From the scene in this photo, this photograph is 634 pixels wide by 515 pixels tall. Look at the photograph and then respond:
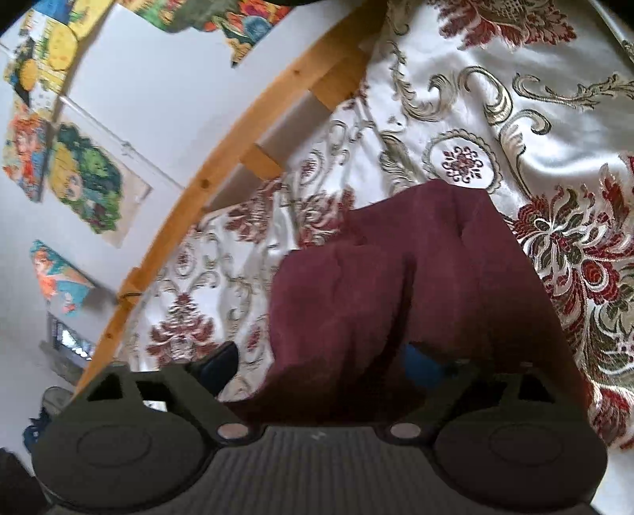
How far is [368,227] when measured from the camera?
25.4cm

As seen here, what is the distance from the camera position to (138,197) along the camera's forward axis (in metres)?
0.638

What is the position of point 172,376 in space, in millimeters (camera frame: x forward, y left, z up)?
(80, 46, -31)

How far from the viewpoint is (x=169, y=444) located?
0.162 feet

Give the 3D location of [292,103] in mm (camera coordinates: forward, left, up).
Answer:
(461, 51, 308)

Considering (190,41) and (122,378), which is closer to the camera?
(122,378)

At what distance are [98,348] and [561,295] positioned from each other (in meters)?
0.882

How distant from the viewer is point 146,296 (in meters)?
0.591

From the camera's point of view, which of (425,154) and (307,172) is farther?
(307,172)

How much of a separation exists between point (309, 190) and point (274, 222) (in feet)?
0.286

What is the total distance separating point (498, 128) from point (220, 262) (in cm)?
51.7

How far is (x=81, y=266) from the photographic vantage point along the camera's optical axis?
2.559 ft

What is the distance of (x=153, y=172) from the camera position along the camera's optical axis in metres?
0.601

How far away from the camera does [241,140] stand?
50.4 cm

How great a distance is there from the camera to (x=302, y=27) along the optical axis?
41.2cm

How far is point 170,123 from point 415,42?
1.739ft

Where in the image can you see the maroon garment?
(416,293)

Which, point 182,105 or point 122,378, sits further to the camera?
point 182,105
